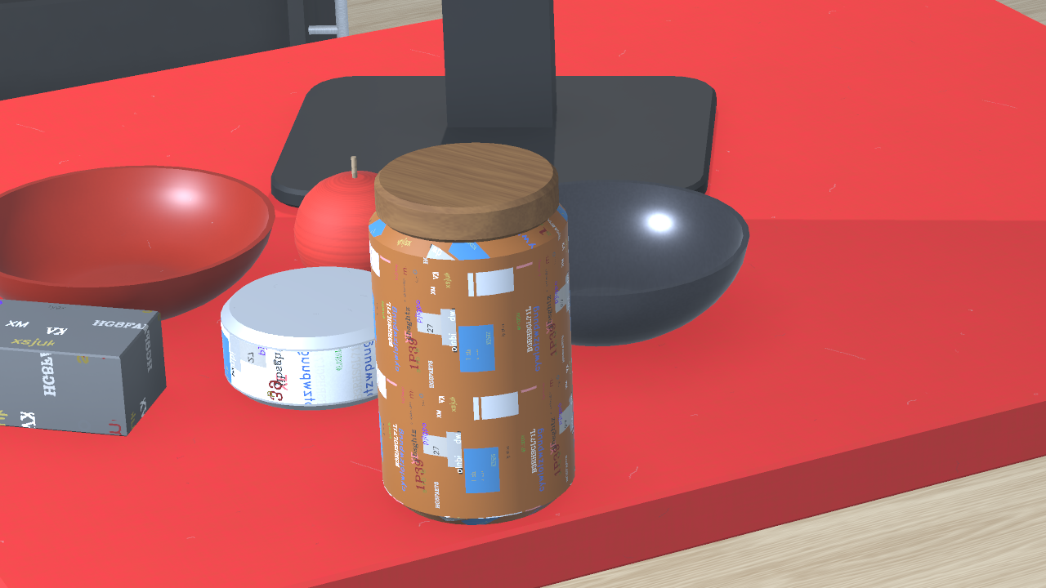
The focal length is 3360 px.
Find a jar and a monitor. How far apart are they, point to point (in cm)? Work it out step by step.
Jar: at (472, 332), depth ≈ 131.7 cm
Monitor: at (504, 109), depth ≈ 173.6 cm
Difference across the image ≈ 11.1 cm
Depth difference = 173.6 - 131.7 = 41.9 cm
Straight-line distance = √(difference across the image² + depth difference²) = √(11.1² + 41.9²) = 43.3 cm
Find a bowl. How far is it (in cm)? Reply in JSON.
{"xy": [131, 238], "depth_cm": 162.1}
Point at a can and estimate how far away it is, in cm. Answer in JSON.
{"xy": [302, 339], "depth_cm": 144.7}
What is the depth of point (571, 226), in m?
1.582
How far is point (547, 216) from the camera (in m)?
1.321
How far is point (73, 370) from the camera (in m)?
1.436
